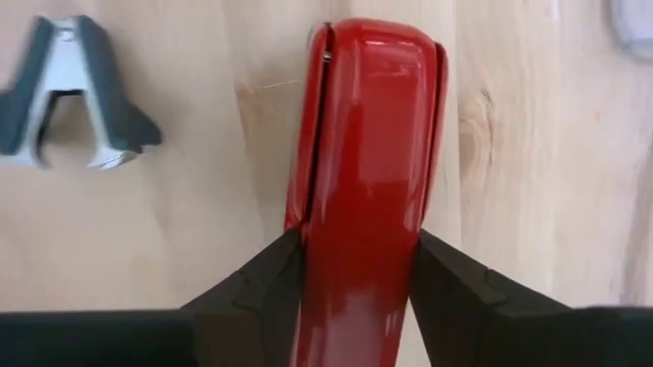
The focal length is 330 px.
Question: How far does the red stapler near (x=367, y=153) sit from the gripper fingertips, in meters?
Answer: 0.04

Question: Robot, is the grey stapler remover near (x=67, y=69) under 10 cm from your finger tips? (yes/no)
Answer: no

